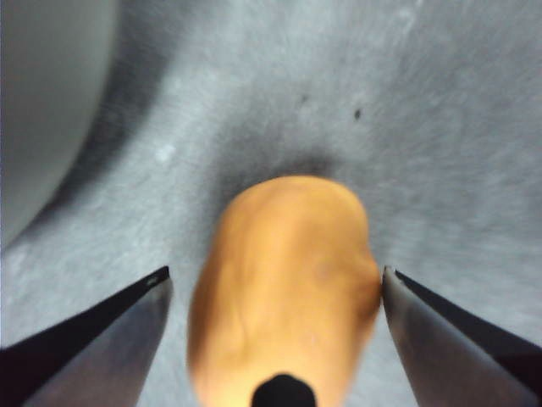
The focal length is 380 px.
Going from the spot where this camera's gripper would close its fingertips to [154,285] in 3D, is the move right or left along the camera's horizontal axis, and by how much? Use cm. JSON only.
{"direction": "left", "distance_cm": 3.6}

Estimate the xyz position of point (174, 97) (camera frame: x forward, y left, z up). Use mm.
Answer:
(173, 47, 48)

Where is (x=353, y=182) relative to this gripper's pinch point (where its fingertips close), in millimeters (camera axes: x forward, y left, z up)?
(37, -34, 35)

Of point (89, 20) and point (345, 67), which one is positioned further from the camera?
point (345, 67)

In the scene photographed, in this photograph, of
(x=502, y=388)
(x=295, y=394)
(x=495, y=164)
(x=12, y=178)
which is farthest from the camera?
(x=495, y=164)

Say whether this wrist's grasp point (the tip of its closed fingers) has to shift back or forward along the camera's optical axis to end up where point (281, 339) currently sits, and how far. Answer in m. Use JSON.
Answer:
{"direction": "back", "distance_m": 0.029}

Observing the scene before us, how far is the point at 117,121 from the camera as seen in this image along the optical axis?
0.571ft

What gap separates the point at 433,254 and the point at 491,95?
7.5 cm

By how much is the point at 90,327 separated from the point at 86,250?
3.88 inches

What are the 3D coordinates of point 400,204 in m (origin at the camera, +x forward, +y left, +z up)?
(0.171, -0.055, -0.001)

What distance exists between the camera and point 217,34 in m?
0.173

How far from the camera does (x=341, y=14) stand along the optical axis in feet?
0.562

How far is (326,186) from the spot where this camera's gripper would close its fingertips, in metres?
0.036

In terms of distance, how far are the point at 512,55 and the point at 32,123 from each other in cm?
19.1

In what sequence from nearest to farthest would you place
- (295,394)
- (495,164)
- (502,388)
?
(502,388) < (295,394) < (495,164)

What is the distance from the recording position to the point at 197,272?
17.3cm

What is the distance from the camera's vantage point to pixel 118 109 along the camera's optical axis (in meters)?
0.174

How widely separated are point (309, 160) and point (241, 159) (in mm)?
31

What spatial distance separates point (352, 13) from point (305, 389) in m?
0.153

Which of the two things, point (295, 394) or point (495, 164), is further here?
point (495, 164)

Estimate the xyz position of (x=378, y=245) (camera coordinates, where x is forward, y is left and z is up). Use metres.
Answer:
(0.171, -0.045, -0.019)

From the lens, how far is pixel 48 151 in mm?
130

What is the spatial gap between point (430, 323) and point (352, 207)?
0.047 m

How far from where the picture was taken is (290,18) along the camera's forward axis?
0.172m

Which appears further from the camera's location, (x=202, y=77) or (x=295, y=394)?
(x=202, y=77)

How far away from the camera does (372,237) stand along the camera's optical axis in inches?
6.74

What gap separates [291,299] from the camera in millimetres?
110
